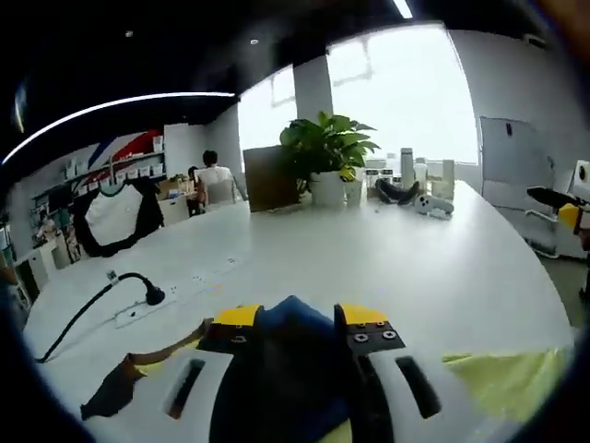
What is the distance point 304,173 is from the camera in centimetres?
71.8

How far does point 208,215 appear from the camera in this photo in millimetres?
815

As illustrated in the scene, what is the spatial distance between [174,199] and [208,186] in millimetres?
547

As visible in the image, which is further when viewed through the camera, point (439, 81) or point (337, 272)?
point (439, 81)

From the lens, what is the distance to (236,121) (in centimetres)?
373.8

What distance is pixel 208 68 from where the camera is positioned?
2.223 meters

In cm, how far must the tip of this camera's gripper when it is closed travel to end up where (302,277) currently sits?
16.9

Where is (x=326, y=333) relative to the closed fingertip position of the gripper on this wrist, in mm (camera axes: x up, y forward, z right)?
(-60, 39, 27)

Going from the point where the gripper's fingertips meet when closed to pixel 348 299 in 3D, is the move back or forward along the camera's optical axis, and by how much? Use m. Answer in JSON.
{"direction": "forward", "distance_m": 0.102}

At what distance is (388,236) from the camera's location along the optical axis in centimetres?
39.4

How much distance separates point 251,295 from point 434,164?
2.170 metres

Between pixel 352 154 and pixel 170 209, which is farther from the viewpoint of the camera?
pixel 170 209

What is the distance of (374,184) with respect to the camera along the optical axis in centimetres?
75.1

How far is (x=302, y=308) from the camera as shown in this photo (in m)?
0.206

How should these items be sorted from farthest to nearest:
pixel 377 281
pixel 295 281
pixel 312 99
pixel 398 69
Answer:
pixel 312 99
pixel 398 69
pixel 295 281
pixel 377 281

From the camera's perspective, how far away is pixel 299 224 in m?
0.544

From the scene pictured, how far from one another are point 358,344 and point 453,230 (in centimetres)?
45.5

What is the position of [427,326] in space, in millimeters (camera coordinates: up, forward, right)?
(-115, 152, 134)

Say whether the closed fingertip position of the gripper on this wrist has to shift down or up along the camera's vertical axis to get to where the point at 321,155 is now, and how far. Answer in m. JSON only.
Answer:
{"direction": "up", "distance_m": 0.272}

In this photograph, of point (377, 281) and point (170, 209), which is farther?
point (170, 209)

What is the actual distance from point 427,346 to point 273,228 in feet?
1.518

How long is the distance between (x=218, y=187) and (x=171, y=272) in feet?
7.174

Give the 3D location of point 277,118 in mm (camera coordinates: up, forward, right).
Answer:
(1721, 2984, -410)

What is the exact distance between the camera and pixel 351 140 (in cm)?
62.4

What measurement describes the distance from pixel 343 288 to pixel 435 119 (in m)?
2.213

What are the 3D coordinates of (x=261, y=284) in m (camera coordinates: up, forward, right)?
(-0.099, 0.279, -0.062)

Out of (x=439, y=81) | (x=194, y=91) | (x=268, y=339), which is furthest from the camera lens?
(x=194, y=91)
